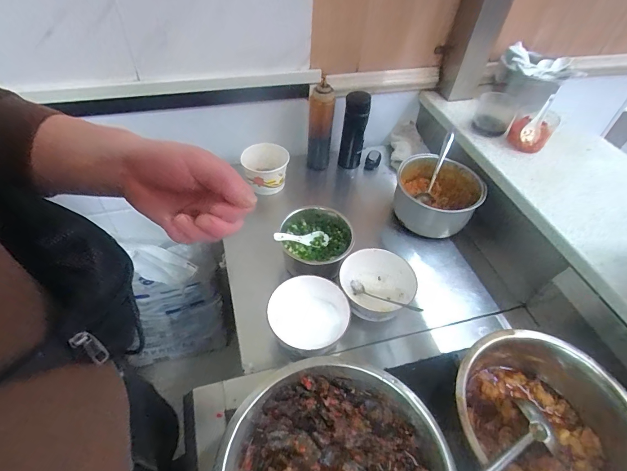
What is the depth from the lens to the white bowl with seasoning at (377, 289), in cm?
71.9
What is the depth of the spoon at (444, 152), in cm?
90.7
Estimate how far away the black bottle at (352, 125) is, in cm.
95.2
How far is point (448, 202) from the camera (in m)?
0.822
